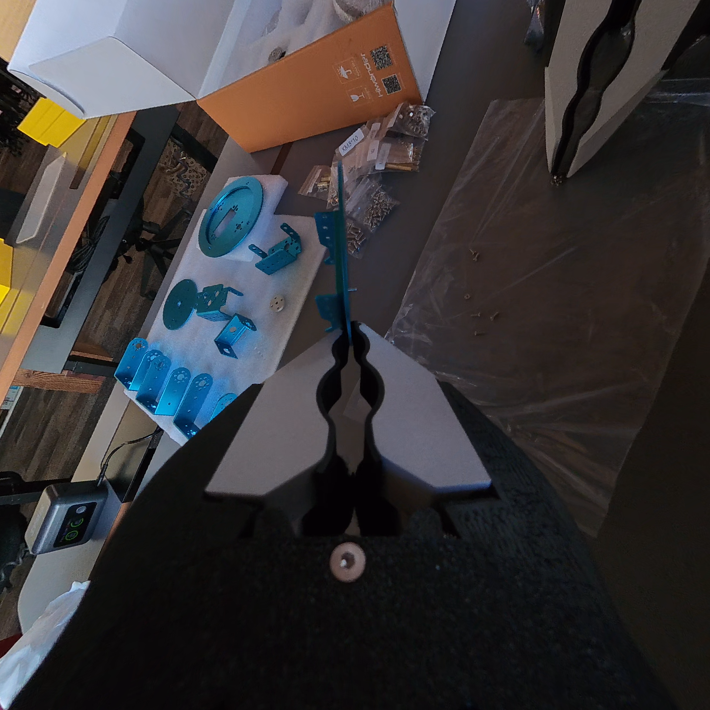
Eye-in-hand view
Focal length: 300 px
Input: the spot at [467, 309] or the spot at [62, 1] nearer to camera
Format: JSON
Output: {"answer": "spot at [467, 309]"}
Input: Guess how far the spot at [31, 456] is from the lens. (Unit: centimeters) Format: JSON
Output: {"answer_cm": 245.3}
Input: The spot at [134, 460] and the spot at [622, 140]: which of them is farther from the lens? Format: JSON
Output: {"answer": "spot at [134, 460]"}
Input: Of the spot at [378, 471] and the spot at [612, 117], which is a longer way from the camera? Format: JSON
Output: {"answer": "spot at [612, 117]"}
